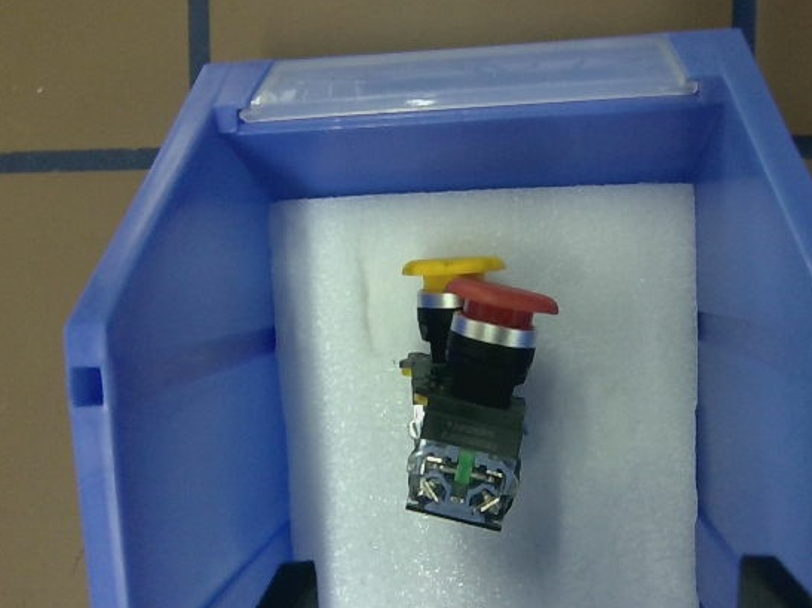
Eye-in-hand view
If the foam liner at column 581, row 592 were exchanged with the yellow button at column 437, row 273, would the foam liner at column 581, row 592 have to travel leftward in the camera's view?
Yes
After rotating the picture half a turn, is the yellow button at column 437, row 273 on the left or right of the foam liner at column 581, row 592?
Right
